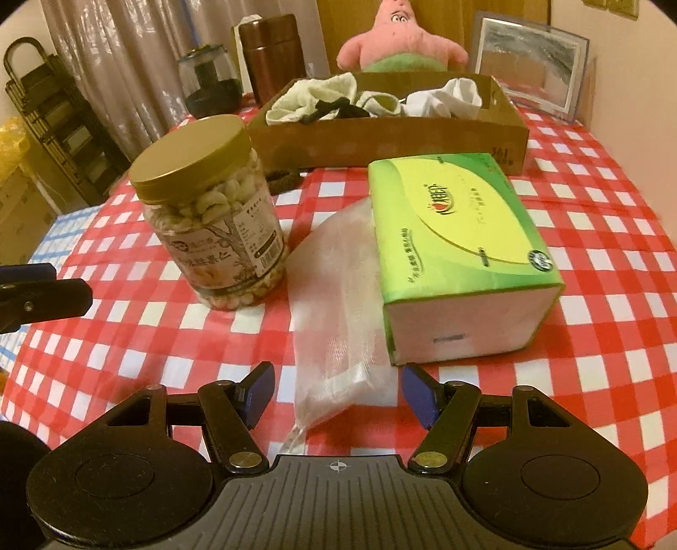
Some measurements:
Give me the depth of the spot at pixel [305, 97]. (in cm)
~33.1 centimetres
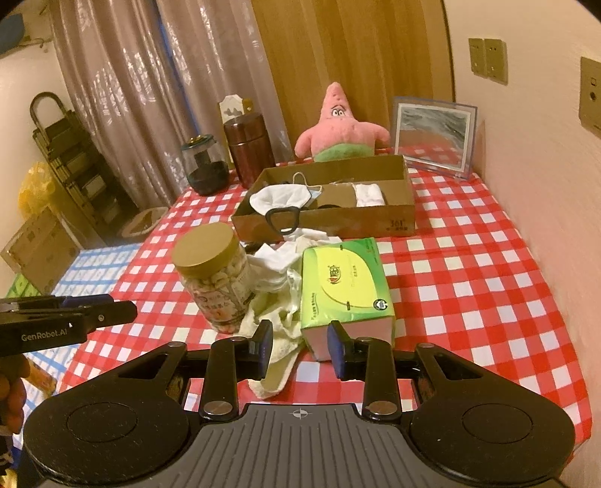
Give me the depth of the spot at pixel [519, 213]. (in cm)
~40.0 centimetres
